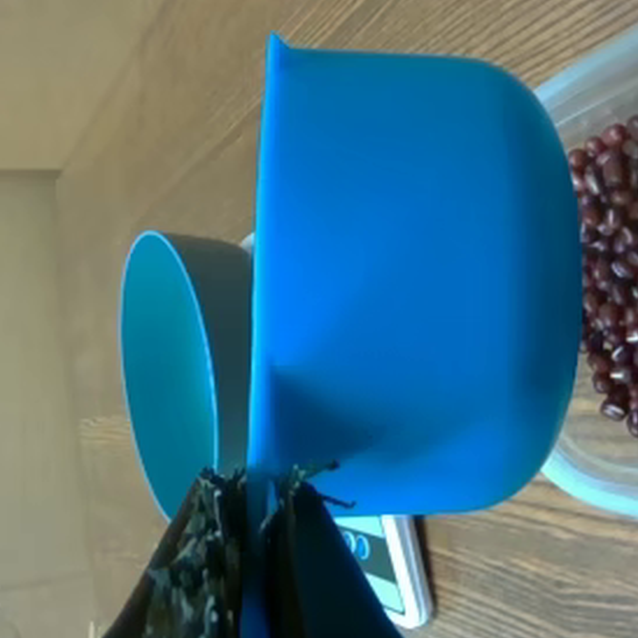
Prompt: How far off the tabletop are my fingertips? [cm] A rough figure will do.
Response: The tips are 19 centimeters up.

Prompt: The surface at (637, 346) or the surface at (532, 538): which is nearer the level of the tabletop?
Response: It's the surface at (532, 538).

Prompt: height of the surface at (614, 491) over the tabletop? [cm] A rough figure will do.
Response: Its height is 7 centimeters.

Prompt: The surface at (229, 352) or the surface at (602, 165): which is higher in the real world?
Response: It's the surface at (229, 352).

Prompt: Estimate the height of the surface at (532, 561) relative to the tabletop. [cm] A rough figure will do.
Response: Its height is 0 centimeters.

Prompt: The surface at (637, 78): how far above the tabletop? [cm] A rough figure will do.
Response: Its height is 6 centimeters.

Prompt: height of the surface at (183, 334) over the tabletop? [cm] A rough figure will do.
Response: Its height is 6 centimeters.

